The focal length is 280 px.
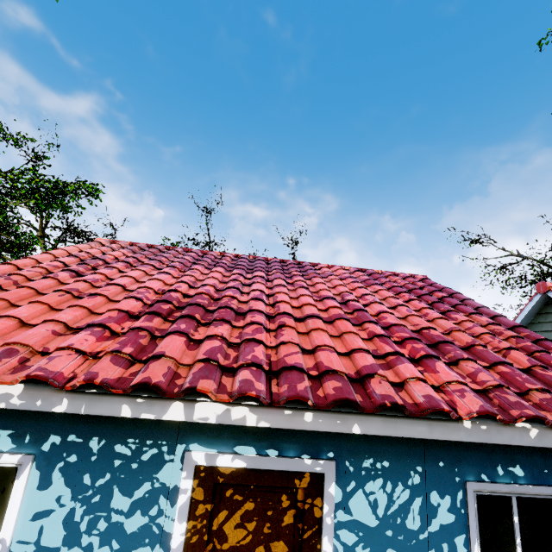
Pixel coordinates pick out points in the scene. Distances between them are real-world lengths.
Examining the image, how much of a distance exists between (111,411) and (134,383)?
13.1 inches

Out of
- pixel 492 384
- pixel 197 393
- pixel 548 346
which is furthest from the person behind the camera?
pixel 548 346

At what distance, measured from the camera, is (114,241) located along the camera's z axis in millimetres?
8508

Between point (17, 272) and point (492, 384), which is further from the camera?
point (17, 272)

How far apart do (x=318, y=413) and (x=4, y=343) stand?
3476mm

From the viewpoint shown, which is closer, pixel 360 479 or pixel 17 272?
pixel 360 479

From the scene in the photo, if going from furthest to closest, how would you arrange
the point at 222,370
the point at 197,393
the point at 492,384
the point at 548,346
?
1. the point at 548,346
2. the point at 492,384
3. the point at 222,370
4. the point at 197,393

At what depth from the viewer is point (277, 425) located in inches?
109

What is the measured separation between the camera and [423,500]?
10.8 ft

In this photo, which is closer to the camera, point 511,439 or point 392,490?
point 511,439

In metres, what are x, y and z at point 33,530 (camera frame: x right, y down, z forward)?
(-2.53, 2.65, 2.88)

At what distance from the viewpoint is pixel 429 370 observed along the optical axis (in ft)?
12.0

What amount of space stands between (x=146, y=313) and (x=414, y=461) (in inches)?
160

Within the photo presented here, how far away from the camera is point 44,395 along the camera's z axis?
263 cm

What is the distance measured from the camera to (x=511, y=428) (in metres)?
2.96

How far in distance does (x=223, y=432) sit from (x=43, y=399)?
1842 millimetres

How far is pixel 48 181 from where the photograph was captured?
33.0 feet

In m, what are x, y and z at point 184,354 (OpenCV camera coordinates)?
(-1.11, 0.95, 3.34)

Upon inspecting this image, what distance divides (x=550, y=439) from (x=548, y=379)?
3.68ft

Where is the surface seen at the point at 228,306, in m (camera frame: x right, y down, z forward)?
(-0.80, 0.51, 4.62)

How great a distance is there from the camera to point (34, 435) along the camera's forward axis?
3.08 metres

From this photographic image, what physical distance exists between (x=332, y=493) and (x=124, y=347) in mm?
2930

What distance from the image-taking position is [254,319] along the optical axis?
14.0 feet
